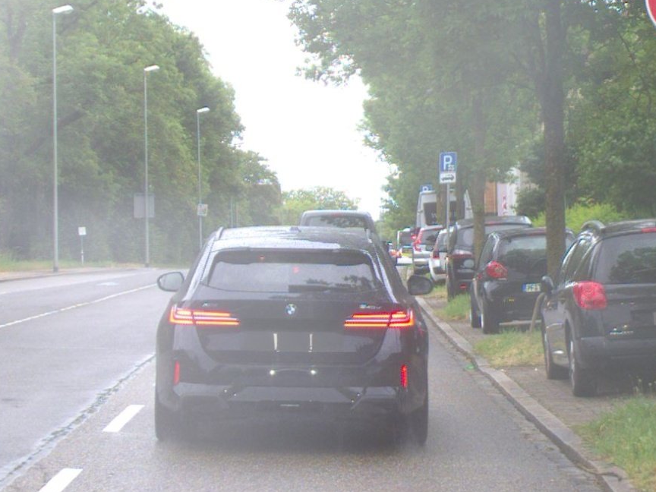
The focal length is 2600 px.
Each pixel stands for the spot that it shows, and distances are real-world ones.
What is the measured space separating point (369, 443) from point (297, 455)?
56.1 inches

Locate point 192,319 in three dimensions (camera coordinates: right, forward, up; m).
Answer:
(-0.88, 16.86, -0.47)

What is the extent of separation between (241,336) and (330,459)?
98 centimetres

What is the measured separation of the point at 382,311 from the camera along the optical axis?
661 inches

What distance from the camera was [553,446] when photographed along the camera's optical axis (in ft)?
60.1

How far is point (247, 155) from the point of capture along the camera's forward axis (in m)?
16.9

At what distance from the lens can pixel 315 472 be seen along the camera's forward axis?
16477 millimetres

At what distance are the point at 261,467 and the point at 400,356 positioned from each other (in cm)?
115

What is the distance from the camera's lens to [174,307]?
16.9 metres

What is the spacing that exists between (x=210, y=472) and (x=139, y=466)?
664 millimetres

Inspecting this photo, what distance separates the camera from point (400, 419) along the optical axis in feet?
55.6

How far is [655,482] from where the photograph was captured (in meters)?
15.2

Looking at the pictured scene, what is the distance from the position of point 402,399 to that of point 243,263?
136 cm

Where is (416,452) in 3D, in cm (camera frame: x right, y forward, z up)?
(57, 1688, -133)

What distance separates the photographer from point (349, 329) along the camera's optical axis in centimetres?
1691

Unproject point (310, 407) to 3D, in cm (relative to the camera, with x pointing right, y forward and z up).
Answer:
(-11, 1680, -103)

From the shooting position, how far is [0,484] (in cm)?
1503

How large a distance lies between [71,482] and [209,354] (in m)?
1.95
